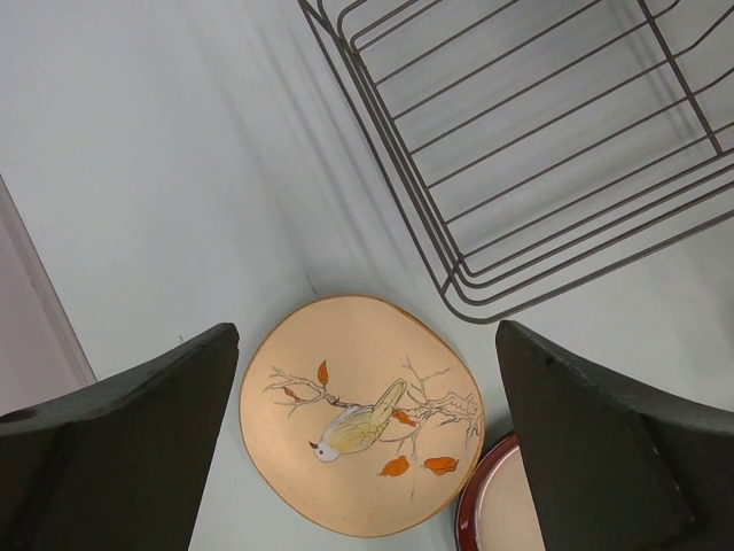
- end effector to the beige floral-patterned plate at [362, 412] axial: 7.5 centimeters
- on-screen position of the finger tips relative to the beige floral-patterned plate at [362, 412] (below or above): above
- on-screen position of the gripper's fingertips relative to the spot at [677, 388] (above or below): above
